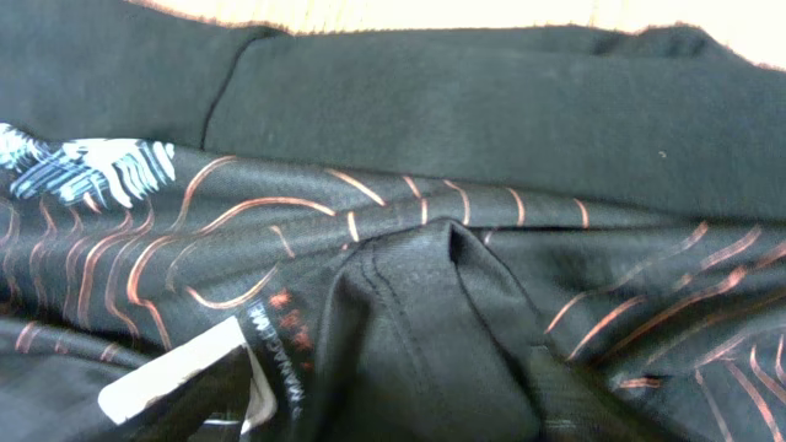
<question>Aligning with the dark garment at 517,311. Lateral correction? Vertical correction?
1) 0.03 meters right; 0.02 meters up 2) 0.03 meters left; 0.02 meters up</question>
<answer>1</answer>
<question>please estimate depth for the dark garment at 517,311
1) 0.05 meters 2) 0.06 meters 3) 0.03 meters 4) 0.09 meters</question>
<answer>4</answer>
